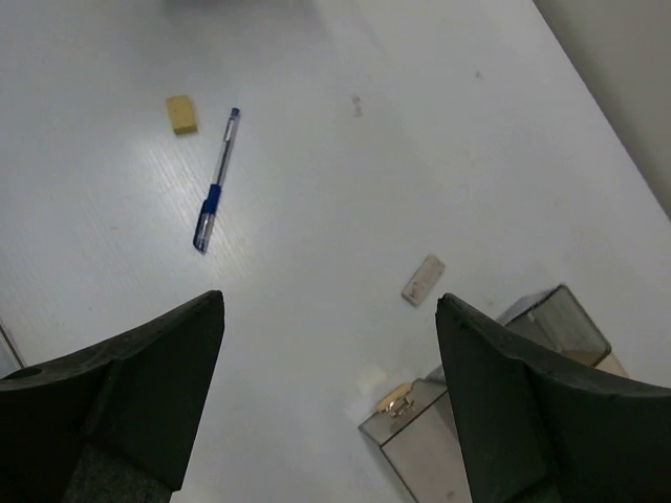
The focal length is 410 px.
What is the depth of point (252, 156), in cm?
41.3
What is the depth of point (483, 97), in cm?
49.9
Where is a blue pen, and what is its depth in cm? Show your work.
Location: (208, 210)
Edges: (198, 249), (234, 108)
Size in pixels = sqrt((234 - 198)**2 + (249 - 108)**2) = 146 px
Actual size ~ 14.7 cm
Depth = focal length * actual size / size in pixels = 410 * 14.7 / 146 = 41.3 cm
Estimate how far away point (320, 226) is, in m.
0.417
